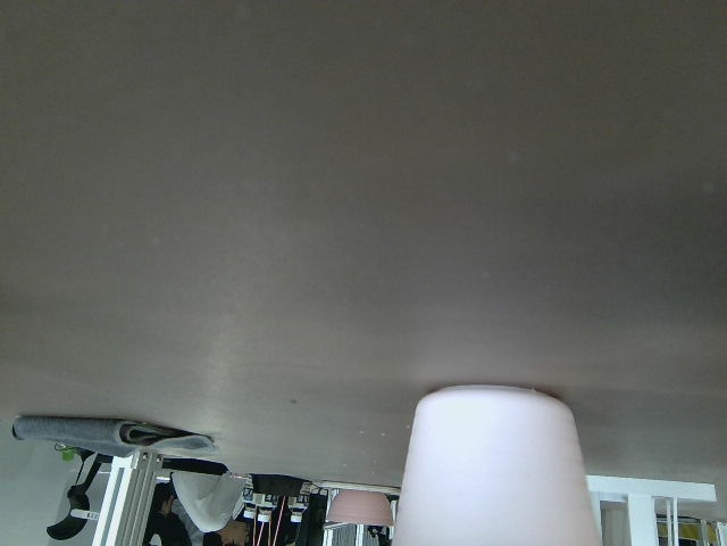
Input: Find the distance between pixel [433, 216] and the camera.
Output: I'd say 7.9 cm.
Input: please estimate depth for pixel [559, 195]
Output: I'd say 7.1 cm.
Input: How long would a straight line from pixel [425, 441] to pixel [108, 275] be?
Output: Around 11.6 cm.
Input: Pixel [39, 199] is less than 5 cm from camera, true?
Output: no
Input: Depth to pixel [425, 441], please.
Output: Its depth is about 18.1 cm.
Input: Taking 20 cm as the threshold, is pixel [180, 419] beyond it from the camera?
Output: yes
